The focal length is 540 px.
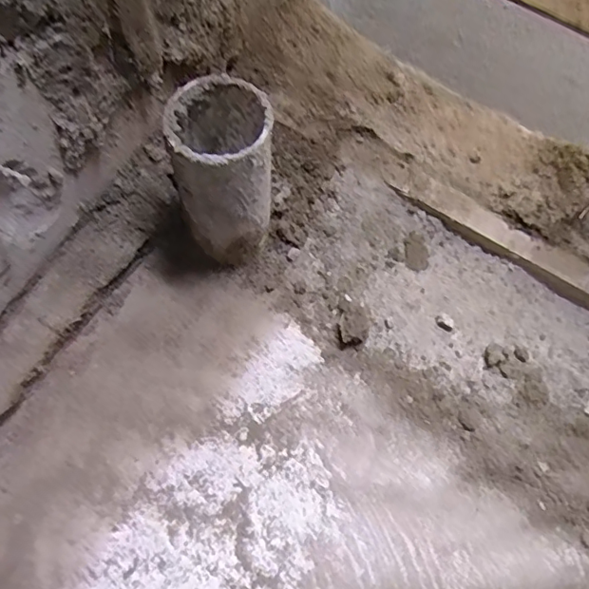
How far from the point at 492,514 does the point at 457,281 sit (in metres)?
0.247

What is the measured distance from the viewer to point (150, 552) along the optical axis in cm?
51.2

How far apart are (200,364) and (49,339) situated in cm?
15.2

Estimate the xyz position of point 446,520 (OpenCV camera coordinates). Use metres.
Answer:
(0.149, 0.222, 0.532)

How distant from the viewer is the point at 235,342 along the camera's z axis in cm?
58.1

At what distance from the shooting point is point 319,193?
2.061ft

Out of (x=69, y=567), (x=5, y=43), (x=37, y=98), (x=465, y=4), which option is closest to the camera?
(x=5, y=43)

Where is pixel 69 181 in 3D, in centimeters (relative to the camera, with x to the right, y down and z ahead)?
(-20.4, -10.2, 49.1)

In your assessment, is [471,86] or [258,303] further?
[471,86]

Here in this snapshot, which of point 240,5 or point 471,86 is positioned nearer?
point 240,5

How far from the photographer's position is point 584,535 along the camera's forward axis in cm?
52.7

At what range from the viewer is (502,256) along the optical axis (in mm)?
619

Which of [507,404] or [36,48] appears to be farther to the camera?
[507,404]

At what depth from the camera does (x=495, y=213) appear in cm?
61.6

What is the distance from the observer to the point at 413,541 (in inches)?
20.59

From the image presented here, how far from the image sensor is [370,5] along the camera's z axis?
173.5 cm

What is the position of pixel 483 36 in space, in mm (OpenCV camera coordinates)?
(575, -786, 1661)

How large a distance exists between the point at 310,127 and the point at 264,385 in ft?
0.997

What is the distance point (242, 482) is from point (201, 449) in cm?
5.2

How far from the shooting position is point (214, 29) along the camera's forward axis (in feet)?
1.809

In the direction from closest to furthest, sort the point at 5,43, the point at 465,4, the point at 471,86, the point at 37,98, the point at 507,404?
1. the point at 5,43
2. the point at 37,98
3. the point at 507,404
4. the point at 465,4
5. the point at 471,86

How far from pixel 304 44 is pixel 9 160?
38.9 centimetres

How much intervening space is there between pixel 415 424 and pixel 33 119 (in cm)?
44.6
